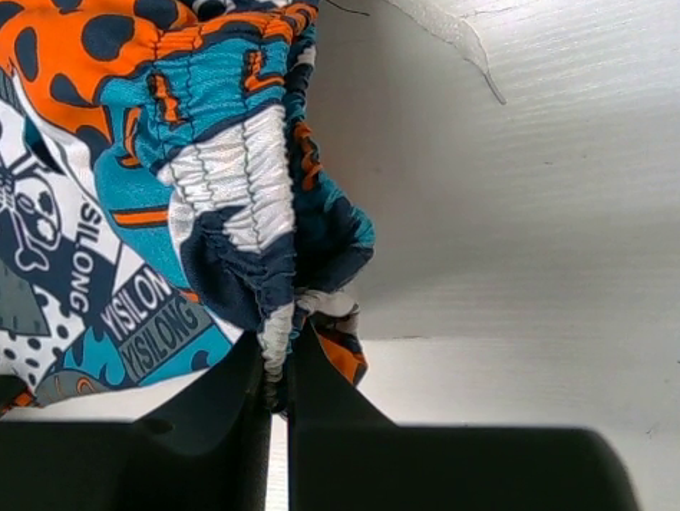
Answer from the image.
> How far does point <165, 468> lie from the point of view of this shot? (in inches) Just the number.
1.6
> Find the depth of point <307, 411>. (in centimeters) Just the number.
8.1
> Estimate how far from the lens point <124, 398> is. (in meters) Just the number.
0.361
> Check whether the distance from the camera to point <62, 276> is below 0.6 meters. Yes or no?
Yes
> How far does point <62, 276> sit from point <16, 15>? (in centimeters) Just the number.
17.7
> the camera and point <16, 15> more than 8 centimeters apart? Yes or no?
Yes
